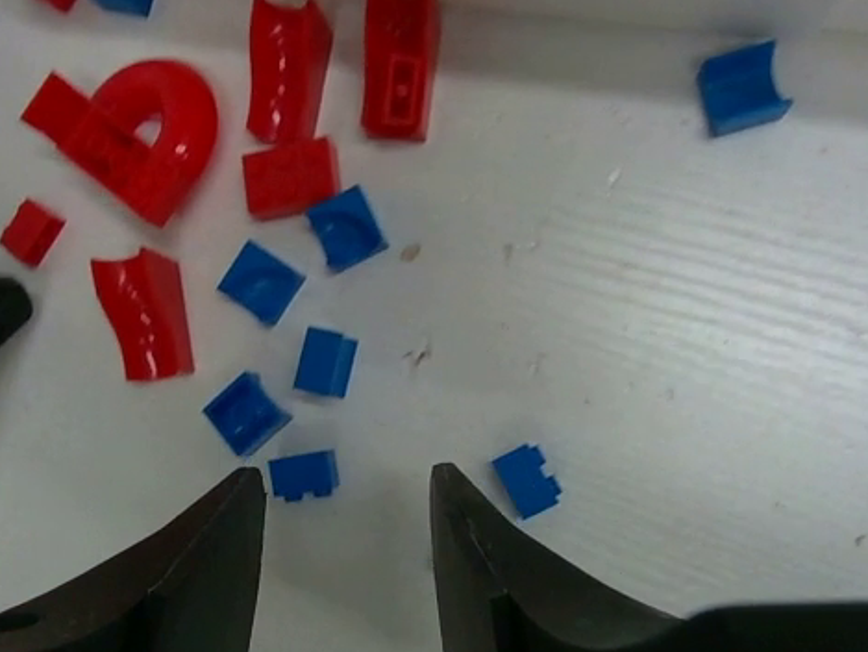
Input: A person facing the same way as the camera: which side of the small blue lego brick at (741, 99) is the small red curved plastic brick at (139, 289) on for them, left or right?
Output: left
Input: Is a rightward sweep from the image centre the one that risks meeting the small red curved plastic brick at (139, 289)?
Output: no
